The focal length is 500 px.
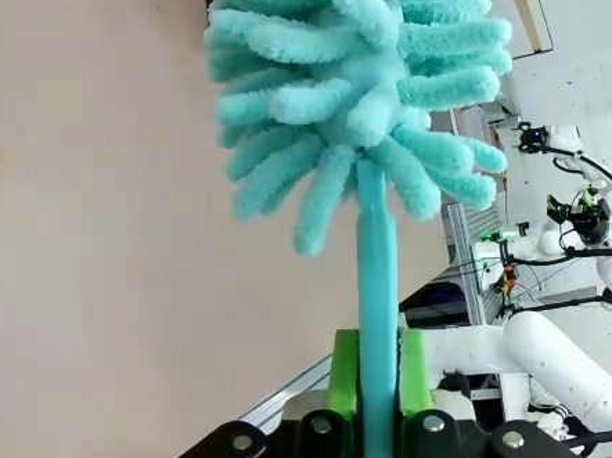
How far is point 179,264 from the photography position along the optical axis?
0.476m

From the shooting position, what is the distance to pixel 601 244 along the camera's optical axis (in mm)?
1096

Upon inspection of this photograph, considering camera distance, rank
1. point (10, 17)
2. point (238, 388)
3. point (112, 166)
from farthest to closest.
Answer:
point (238, 388)
point (112, 166)
point (10, 17)

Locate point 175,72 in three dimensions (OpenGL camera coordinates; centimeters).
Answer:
(-14.3, 16.7, -51.0)

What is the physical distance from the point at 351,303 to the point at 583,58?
3.536 metres

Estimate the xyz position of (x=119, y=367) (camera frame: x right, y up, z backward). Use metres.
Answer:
(-0.158, -0.114, -0.390)

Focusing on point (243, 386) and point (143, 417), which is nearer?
point (143, 417)

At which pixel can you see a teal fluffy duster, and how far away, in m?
[348,35], 0.103 m

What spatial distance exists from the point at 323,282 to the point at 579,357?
0.584 m

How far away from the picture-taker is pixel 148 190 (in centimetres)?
45.8

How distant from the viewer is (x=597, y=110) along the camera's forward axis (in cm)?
328.0

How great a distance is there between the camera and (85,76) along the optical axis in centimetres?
40.6

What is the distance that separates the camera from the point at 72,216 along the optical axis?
0.379m

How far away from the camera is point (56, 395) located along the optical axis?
1.087 feet

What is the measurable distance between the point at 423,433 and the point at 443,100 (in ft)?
0.245

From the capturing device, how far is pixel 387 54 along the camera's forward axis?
10.5 cm

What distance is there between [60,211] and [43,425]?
0.165 m
